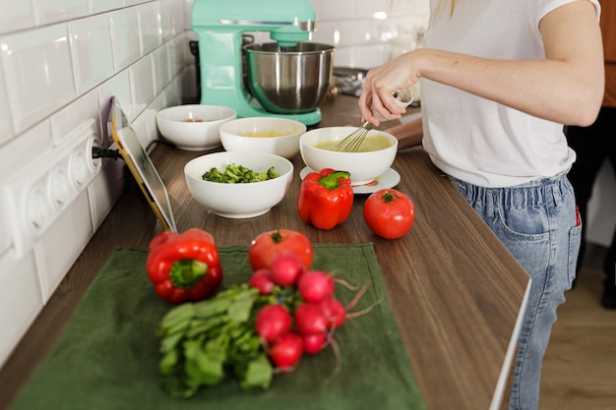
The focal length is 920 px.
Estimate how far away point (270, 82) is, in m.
1.760
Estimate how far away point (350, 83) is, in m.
2.264
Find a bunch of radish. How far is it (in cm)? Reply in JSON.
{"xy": [299, 314], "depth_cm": 100.1}
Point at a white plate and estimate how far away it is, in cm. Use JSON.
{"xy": [371, 186], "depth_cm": 144.7}
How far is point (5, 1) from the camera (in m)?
1.029
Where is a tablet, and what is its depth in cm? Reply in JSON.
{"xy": [141, 166], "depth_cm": 126.4}
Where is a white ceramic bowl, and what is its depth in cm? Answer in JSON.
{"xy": [238, 192], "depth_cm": 129.3}
